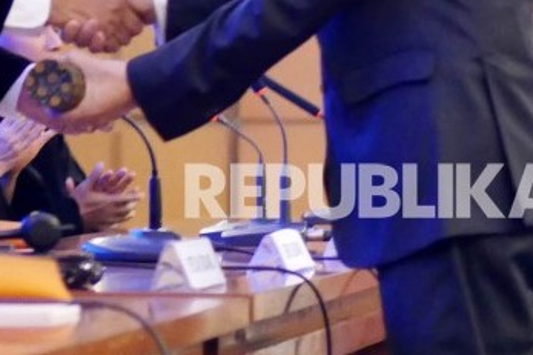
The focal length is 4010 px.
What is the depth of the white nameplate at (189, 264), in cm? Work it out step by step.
Opposite edges: (152, 279), (226, 279)
Actual size across the line of sight ≈ 11.8 cm
Size in the image = 226 − 152 = 74 px
Distance = focal length × actual size / size in the image = 4010 × 11.8 / 74 = 639.4 cm
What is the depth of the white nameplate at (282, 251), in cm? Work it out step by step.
Opposite edges: (252, 255), (316, 265)
Actual size across the line of sight ≈ 12.3 cm
Size in the image = √((316 − 252)² + (265 − 255)²) = 65 px
Distance = focal length × actual size / size in the image = 4010 × 12.3 / 65 = 758.8 cm
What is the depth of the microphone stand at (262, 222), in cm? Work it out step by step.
Opposite edges: (266, 75), (242, 248)
Actual size across the line of sight ≈ 38.0 cm
Size in the image = √((266 − 242)² + (248 − 75)²) = 175 px
Distance = focal length × actual size / size in the image = 4010 × 38.0 / 175 = 870.7 cm
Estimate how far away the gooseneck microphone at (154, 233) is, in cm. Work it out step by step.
Opposite edges: (141, 126), (96, 260)
Actual size across the line of sight ≈ 26.6 cm
Size in the image = √((141 − 96)² + (260 − 126)²) = 141 px
Distance = focal length × actual size / size in the image = 4010 × 26.6 / 141 = 756.5 cm
